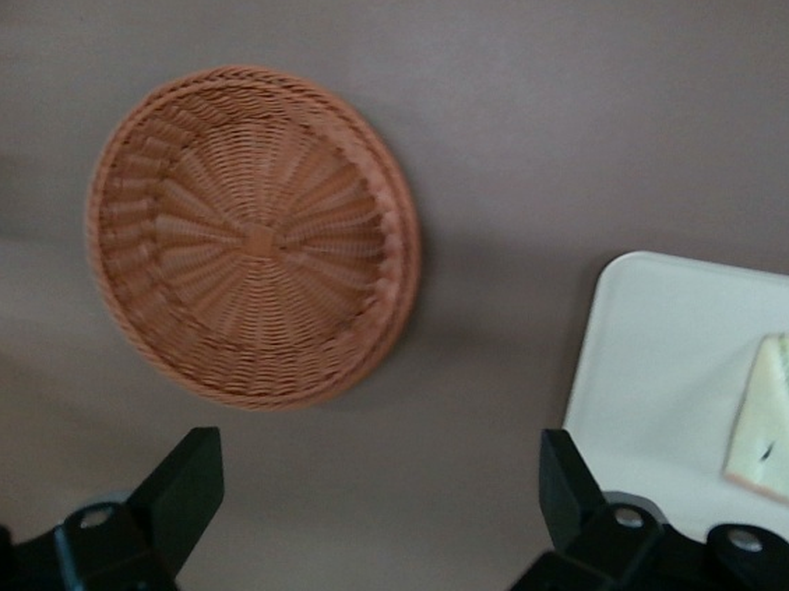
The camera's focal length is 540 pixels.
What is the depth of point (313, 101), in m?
0.428
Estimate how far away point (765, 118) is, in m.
0.441
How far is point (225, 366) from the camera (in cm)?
50.4
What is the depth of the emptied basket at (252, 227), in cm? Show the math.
Real span ~ 29.1 cm
Edges: (130, 114), (378, 362)
Span in pixels = sqrt((378 - 130)**2 + (362 - 114)**2) = 351 px
Distance from the camera = focal length * real span / span in pixels = 540 * 29.1 / 351 = 44.8 cm
